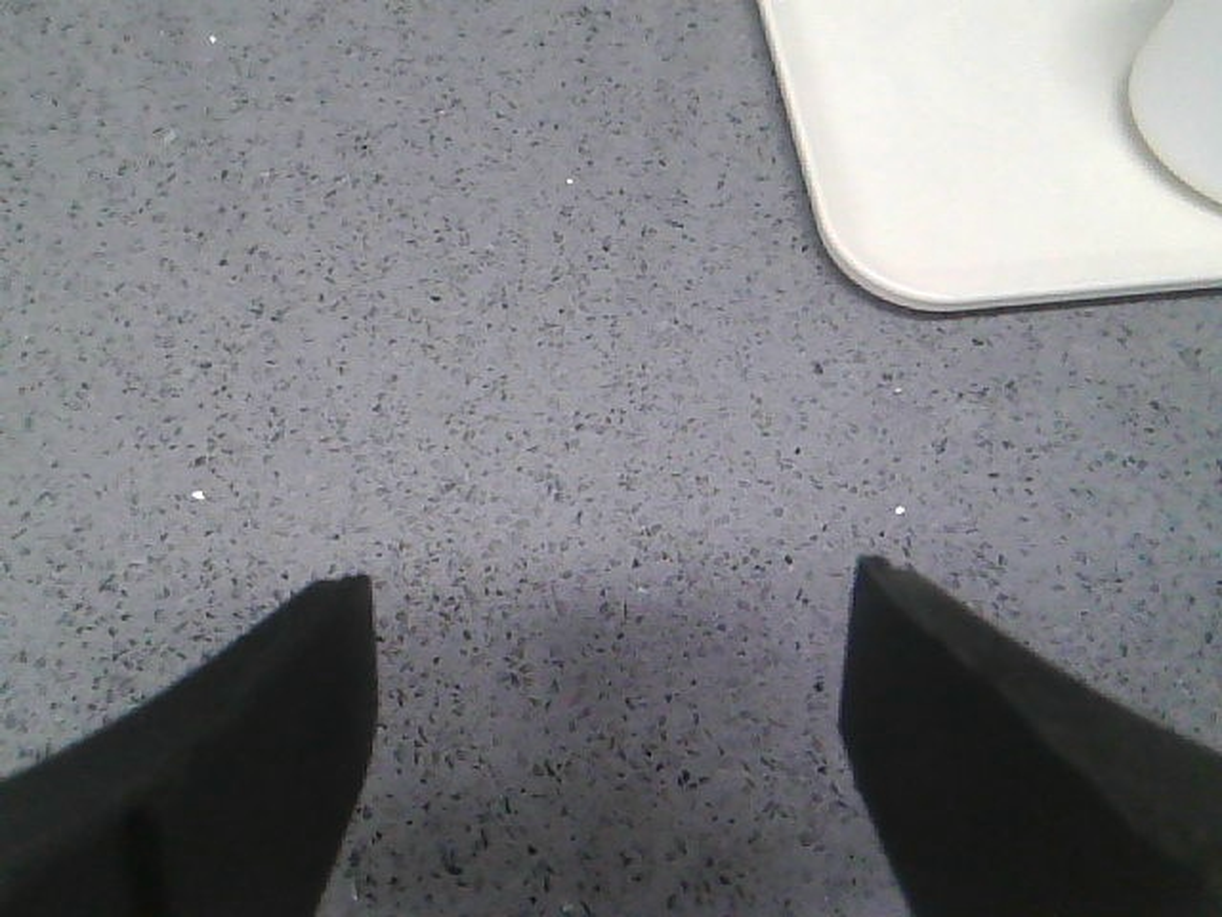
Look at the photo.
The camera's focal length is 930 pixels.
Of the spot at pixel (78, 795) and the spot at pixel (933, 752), the spot at pixel (78, 795) is higher.
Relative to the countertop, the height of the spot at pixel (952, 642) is 14.7 centimetres.
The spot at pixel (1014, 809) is 15.4 centimetres above the countertop.
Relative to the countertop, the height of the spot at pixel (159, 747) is 16.0 centimetres.
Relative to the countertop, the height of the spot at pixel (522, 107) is 0.0 centimetres.
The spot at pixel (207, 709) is 15.5 centimetres above the countertop.
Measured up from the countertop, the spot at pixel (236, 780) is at 15.4 centimetres.
